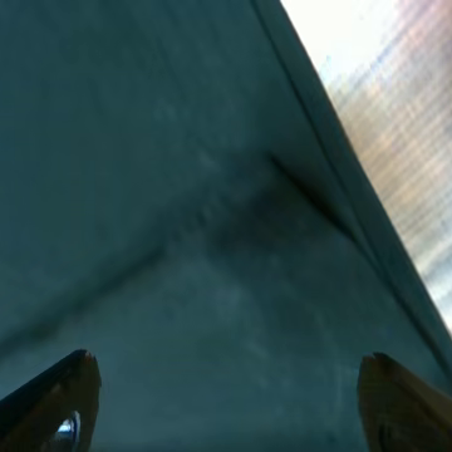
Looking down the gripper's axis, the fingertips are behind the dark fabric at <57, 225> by 101 mm.
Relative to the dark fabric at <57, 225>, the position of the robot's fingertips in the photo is lower.
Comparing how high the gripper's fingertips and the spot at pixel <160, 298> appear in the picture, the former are lower.
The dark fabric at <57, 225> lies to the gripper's left.
